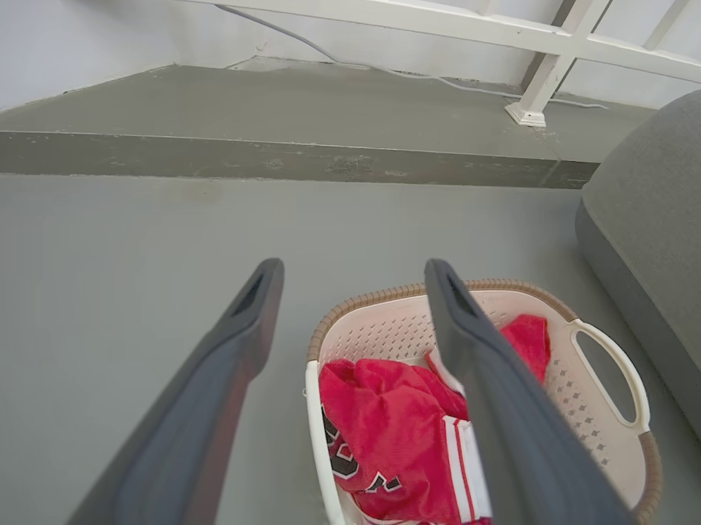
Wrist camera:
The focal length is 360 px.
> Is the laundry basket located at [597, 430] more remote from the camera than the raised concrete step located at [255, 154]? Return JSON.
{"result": false}
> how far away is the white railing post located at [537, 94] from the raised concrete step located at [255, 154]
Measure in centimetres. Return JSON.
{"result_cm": 59.5}
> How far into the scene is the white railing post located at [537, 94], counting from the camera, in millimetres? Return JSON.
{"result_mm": 736}
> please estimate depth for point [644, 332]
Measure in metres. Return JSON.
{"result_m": 0.489}
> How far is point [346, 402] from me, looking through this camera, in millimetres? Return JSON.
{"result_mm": 329}
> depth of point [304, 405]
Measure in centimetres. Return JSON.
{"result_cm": 40.7}
